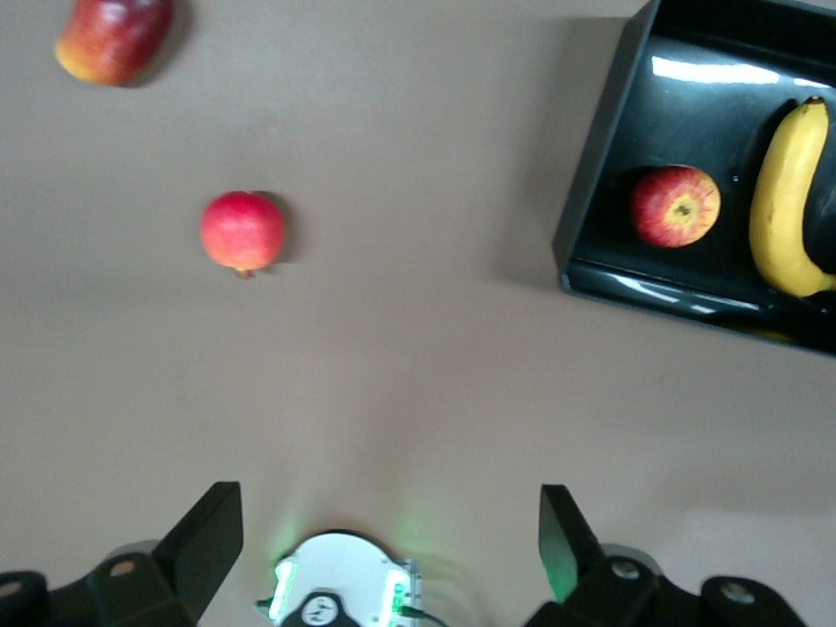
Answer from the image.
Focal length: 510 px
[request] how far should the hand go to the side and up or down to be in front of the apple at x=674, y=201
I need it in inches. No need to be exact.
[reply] 9 inches to the right; 5 inches up
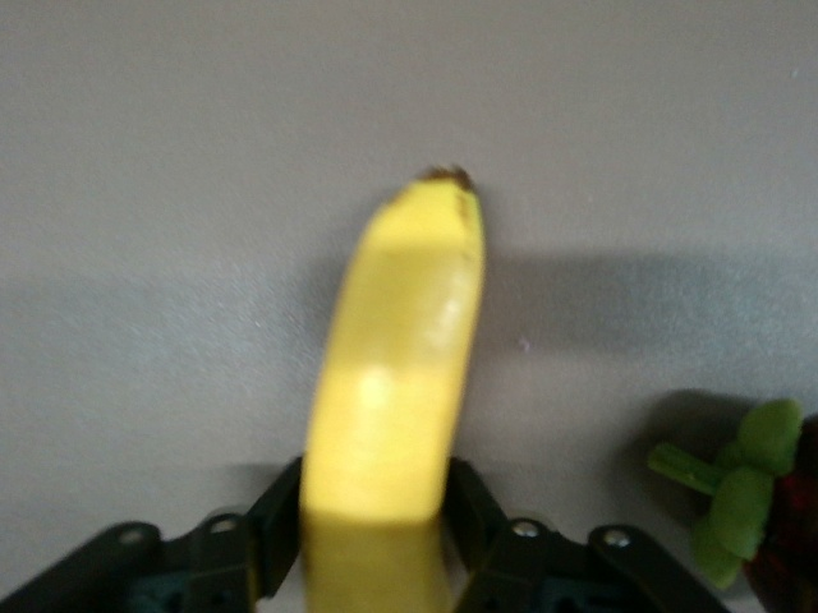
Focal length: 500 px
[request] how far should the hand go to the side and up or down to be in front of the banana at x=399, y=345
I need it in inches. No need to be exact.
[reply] 0 inches to the right; 2 inches up
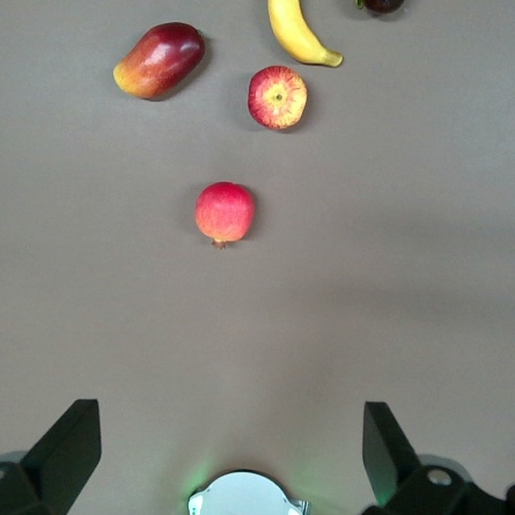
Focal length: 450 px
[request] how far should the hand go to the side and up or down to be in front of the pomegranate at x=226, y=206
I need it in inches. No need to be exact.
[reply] 1 inch to the left; 3 inches up
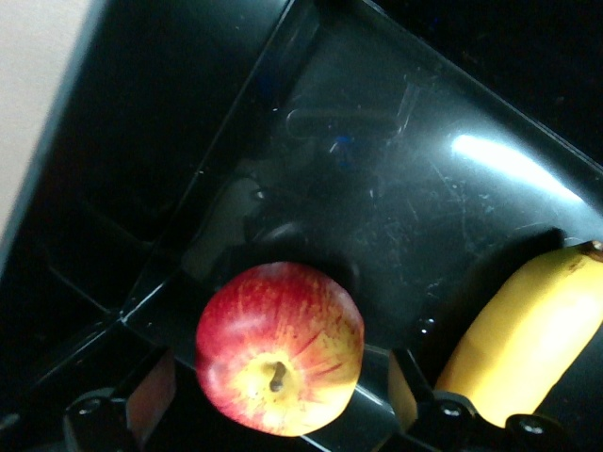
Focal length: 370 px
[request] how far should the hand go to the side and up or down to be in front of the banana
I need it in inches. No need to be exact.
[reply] 4 inches to the right; 1 inch up
